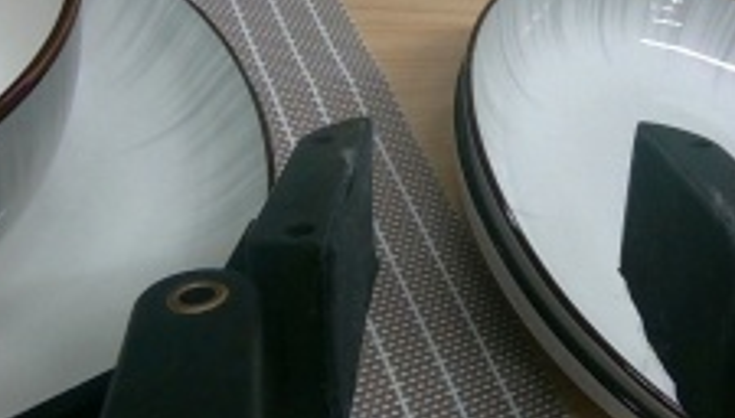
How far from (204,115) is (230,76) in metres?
0.011

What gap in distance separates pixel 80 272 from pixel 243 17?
0.345ft

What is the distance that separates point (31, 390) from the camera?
14.1cm

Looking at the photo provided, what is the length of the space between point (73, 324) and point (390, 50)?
13.4 cm

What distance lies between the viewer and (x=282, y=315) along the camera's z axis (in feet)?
0.251

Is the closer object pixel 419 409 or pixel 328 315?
pixel 328 315

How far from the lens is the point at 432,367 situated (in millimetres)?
171

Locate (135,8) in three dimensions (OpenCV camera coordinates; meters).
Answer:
(-0.058, -0.051, 0.183)

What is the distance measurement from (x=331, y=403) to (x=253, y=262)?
0.058ft

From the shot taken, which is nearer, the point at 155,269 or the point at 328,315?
the point at 328,315

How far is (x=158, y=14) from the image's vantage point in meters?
0.181

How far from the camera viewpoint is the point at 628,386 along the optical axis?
137 mm

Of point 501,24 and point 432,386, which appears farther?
point 501,24

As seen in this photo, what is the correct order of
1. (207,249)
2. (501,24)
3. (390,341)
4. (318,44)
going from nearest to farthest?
(207,249) < (390,341) < (501,24) < (318,44)

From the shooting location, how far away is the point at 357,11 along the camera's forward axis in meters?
0.247

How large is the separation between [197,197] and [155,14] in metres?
0.052

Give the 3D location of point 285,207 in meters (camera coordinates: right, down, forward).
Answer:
(-0.009, 0.000, 0.082)

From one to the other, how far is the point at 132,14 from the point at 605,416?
156 mm

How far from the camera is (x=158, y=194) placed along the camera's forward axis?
168mm

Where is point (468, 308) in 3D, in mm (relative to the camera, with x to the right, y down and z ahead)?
(27, 26, 184)

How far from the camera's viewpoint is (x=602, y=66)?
236 mm

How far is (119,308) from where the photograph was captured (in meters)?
0.153

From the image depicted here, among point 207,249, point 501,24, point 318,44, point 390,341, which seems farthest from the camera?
point 318,44
